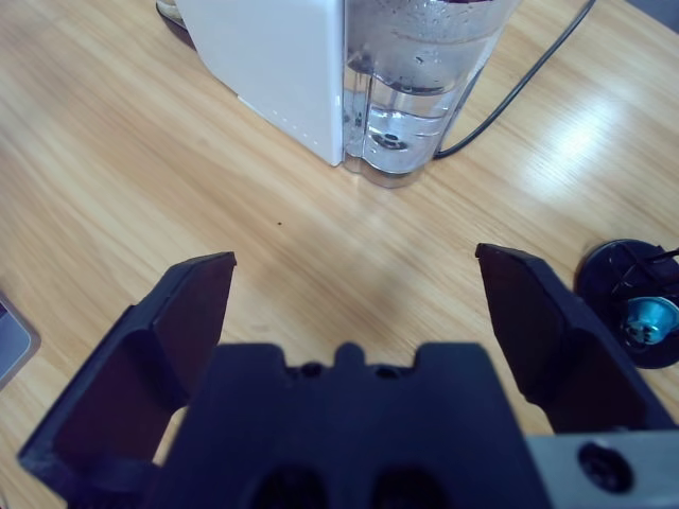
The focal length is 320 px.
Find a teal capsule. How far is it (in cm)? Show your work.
Pixel: (641, 312)
Edges: (649, 297), (649, 345)
Span in pixels = 345 − 297 = 48 px
Real span ≈ 3.5 cm
Depth = focal length × real span / span in pixels = 320 × 3.5 / 48 = 23.3 cm
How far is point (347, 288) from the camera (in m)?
0.264
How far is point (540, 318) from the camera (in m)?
0.082
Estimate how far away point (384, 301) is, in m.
0.262
